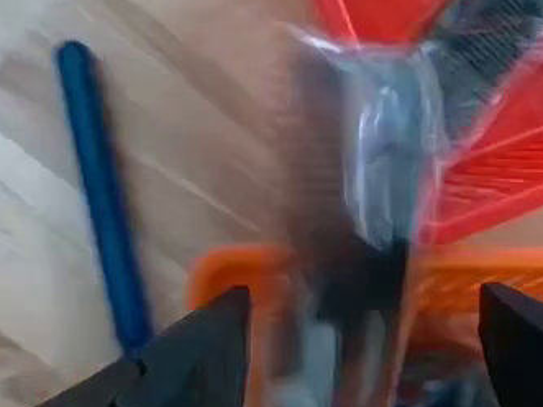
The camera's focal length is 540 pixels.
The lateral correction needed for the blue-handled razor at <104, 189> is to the left.
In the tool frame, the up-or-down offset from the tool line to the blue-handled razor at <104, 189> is 0.9 cm up.
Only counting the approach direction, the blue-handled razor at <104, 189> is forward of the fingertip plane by 4.7 cm.
